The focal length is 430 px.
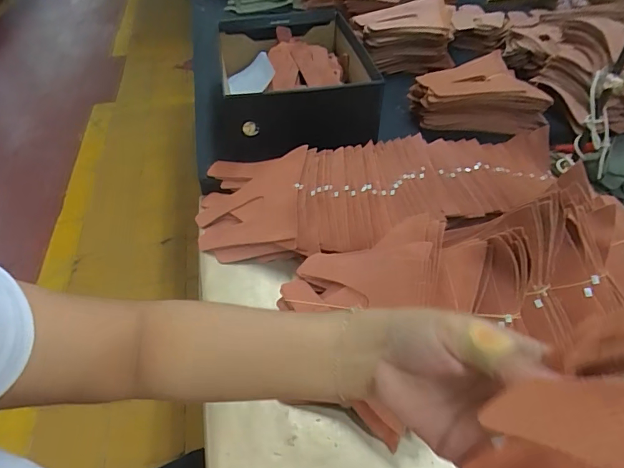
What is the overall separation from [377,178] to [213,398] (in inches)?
15.56

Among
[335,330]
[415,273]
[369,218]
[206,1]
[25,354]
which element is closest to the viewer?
[25,354]

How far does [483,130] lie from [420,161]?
17.2 cm

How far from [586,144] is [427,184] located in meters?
0.276

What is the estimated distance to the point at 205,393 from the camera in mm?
322

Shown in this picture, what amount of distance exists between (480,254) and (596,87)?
382mm

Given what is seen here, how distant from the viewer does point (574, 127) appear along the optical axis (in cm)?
71.4

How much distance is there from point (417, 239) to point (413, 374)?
0.662 ft

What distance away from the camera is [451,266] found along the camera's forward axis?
44.1cm

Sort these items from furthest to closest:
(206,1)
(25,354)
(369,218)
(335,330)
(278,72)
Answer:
(206,1)
(278,72)
(369,218)
(335,330)
(25,354)

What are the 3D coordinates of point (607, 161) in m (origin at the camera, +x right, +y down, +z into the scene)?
(0.465, -0.113, 0.680)

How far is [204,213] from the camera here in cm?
67.4

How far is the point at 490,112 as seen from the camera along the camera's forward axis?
2.382 feet

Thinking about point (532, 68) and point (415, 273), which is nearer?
point (415, 273)

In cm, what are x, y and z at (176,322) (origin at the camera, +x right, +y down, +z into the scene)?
(-10.2, 6.7, 32.6)

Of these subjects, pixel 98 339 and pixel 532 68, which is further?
pixel 532 68

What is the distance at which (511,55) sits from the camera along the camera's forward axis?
885 mm

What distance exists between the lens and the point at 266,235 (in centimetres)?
58.4

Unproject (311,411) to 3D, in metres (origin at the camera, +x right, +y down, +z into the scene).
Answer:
(0.000, 0.187, 0.456)

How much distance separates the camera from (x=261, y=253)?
593mm

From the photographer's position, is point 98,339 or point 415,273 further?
point 415,273

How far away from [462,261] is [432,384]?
22.2cm

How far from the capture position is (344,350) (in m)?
0.278
